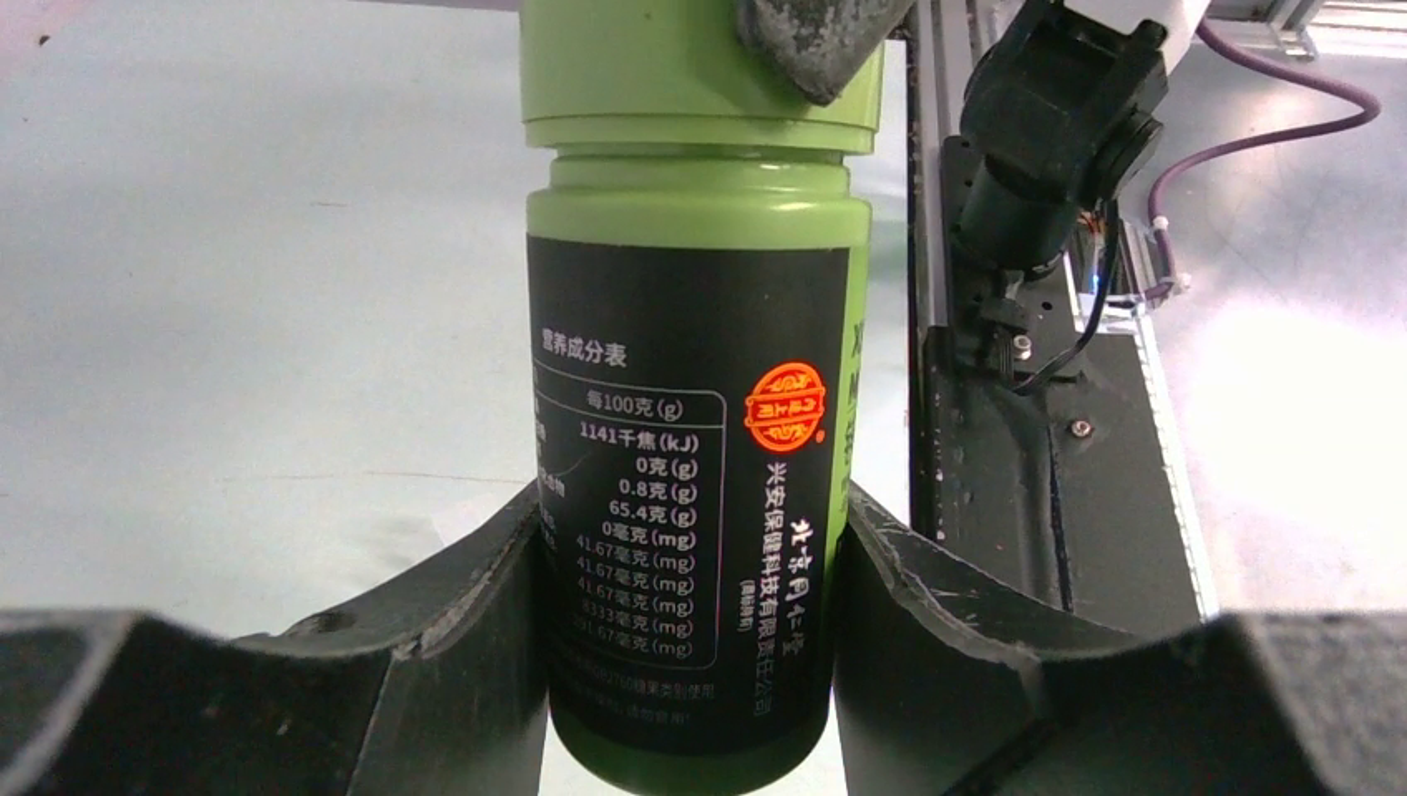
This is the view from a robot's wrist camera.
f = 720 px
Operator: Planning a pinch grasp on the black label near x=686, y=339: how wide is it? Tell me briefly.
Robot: The black label near x=686, y=339 is roughly 4.4 cm across.
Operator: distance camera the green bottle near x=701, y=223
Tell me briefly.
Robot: Measured from the camera, the green bottle near x=701, y=223 is 8.9 cm away.
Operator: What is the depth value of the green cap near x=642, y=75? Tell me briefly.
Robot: The green cap near x=642, y=75 has a depth from the camera of 8.5 cm.
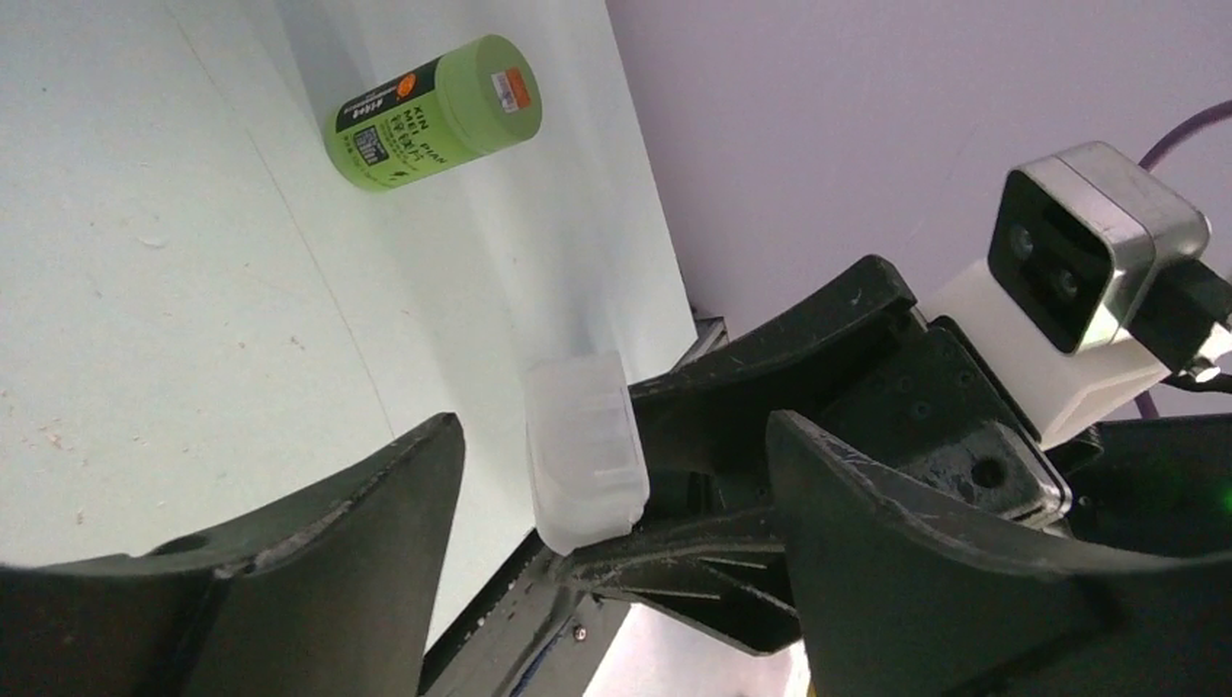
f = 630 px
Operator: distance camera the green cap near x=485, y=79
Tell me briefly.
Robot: Measured from the camera, the green cap near x=485, y=79 is 28.1 cm away.
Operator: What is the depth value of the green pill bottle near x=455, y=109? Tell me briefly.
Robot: The green pill bottle near x=455, y=109 has a depth from the camera of 28.5 cm.
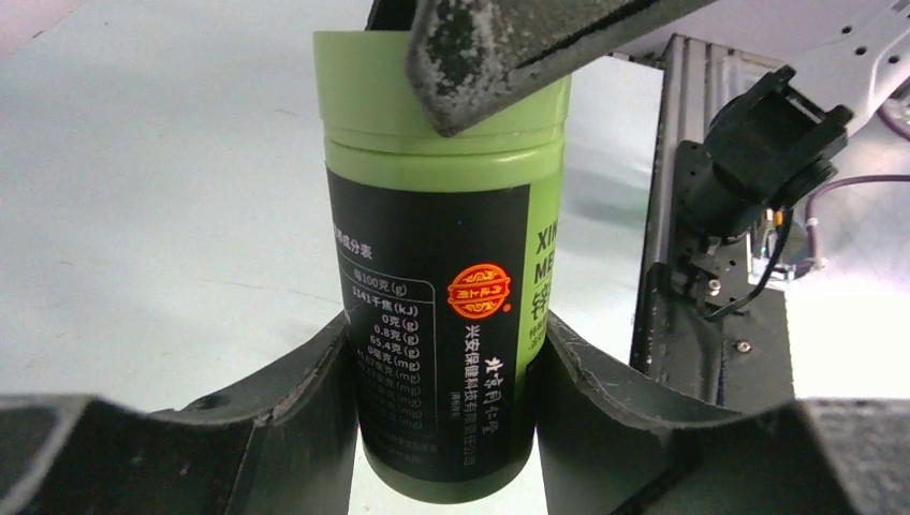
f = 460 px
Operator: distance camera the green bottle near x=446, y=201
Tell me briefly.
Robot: Measured from the camera, the green bottle near x=446, y=201 is 8.7 cm away.
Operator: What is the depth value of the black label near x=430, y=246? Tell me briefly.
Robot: The black label near x=430, y=246 has a depth from the camera of 9.2 cm.
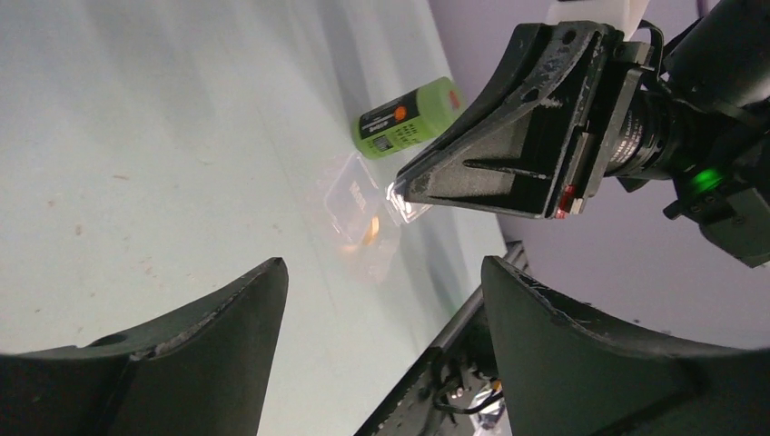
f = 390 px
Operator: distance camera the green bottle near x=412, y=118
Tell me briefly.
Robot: Measured from the camera, the green bottle near x=412, y=118 is 36.5 cm away.
